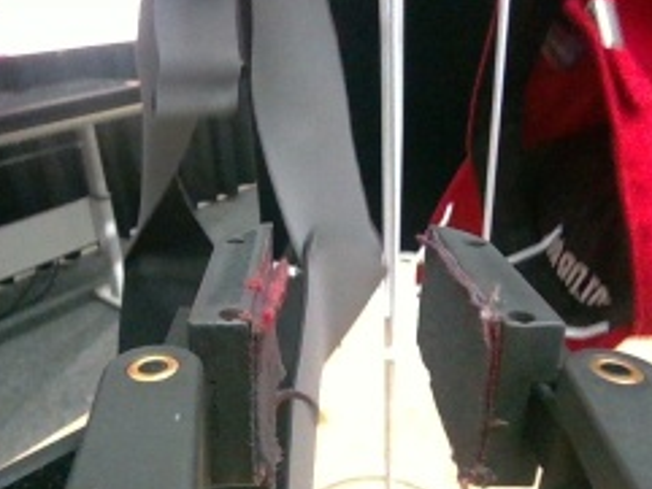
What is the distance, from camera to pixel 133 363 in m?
0.070

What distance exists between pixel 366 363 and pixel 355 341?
0.144 feet

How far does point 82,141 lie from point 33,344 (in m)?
0.658

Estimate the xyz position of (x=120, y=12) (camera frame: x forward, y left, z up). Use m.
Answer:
(1.749, 0.622, 0.701)

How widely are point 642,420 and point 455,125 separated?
4.988 feet

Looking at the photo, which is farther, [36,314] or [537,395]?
[36,314]

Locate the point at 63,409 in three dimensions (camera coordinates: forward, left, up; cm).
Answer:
(150.7, 69.7, -43.7)

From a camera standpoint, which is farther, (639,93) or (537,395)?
(639,93)

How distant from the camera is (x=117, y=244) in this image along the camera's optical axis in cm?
190.5

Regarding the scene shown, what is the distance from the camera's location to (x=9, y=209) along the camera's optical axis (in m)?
2.041

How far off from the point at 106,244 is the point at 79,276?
1.405 feet

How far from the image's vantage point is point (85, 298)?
6.818 ft

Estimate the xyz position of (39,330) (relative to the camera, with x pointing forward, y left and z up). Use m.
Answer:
(1.879, 0.948, -0.286)

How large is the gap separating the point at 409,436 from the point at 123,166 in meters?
2.222

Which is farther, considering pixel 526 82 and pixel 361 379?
pixel 361 379

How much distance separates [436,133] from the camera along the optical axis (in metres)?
1.559

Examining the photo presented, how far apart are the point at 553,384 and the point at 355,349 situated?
566 millimetres

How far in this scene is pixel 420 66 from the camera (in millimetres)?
1514

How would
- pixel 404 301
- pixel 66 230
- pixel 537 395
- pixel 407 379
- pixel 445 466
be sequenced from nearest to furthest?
pixel 537 395 < pixel 445 466 < pixel 407 379 < pixel 404 301 < pixel 66 230

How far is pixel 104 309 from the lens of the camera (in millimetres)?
1990

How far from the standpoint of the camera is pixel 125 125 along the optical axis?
2.424 metres

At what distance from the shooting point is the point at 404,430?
1.690 ft

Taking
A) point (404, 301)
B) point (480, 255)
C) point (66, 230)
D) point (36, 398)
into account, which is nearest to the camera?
point (480, 255)
